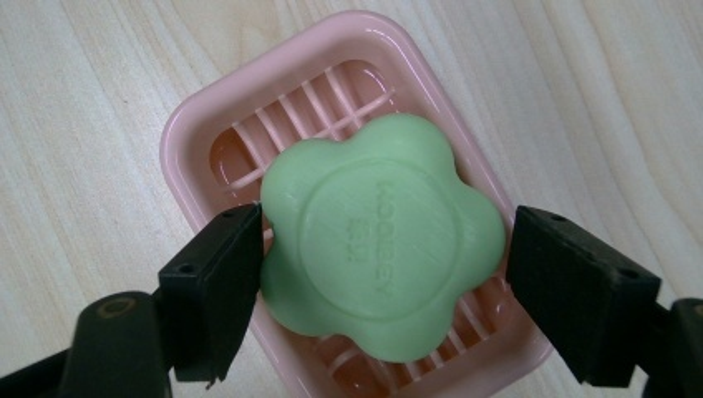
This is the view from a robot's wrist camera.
How far into the scene is the green flower-shaped soap located at (382, 241), counting from the camera (inches)? 3.3
What is the distance between the camera and the pink soap dish located at (199, 125) (inches)? 4.1
Tell me the distance from the viewpoint to the spot at pixel (416, 218). Give it in inches. 3.3
In this picture, how far from the camera is the spot at pixel (33, 73) (inches)? 5.5
What's the depth to the spot at pixel (430, 29) (inches)? 5.4
nearer the camera? the spot at pixel (113, 101) or the spot at pixel (314, 367) spot at pixel (314, 367)
the depth at the spot at pixel (50, 231) (inches)? 5.5
I need the actual distance from the pink soap dish located at (199, 125) to the green flower-shaped soap located at (382, 241), not the on-screen one. Give it in inches. 2.5
